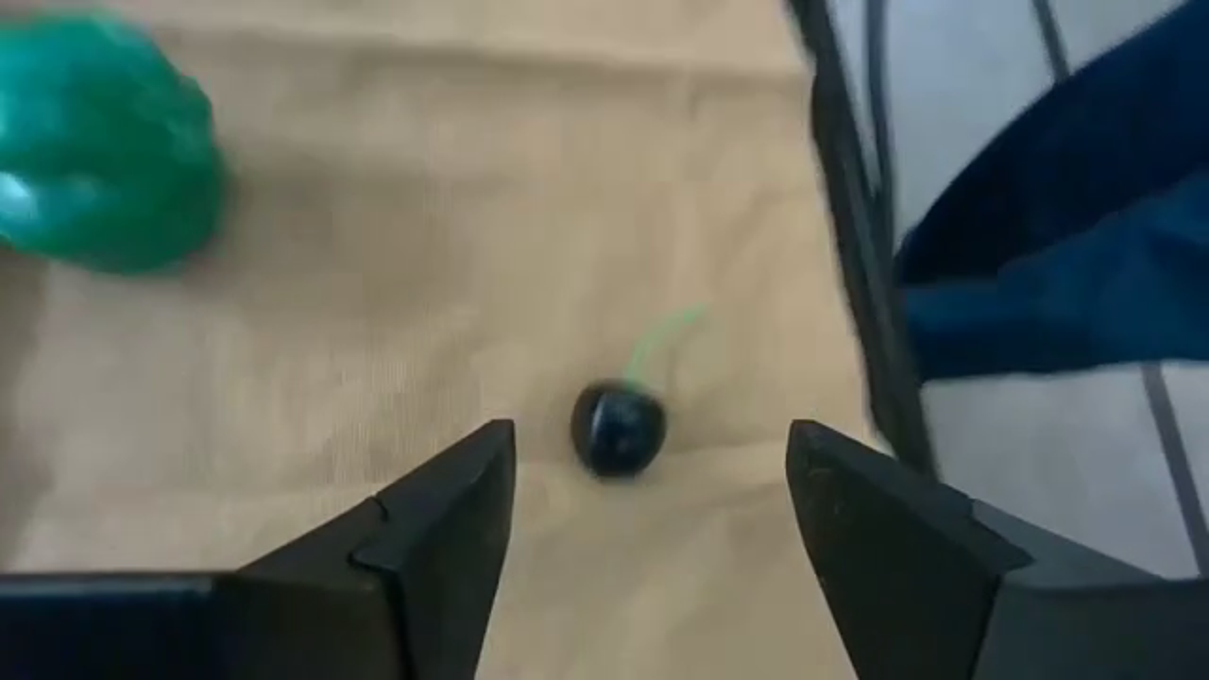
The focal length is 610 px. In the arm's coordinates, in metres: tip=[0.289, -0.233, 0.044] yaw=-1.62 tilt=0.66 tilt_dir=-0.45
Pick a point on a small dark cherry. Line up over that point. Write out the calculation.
Small dark cherry: pixel (618, 429)
Going straight down, the gripper lands at: (599, 465)
Gap right in the image ≈ 0.004 m
Gap up in the image ≈ 0.009 m
Image right, in the arm's axes = (cos(yaw), sin(yaw)) = (cos(-1.62), sin(-1.62)) = (-0.049, -0.999)
Image up, in the arm's axes = (-sin(yaw), cos(yaw)) = (0.999, -0.049)
Move = gap right × image right + gap up × image up = 0.004 × (-0.049, -0.999) + 0.009 × (0.999, -0.049) = (0.009, -0.004) m
New position = tip + move = (0.289, -0.233) + (0.009, -0.004) = (0.298, -0.237) m
Length of the move = √(0.009² + (-0.004)²) = 0.010 m
Already lined up (within 0.02 m)? 0.010 < 0.02, so yes
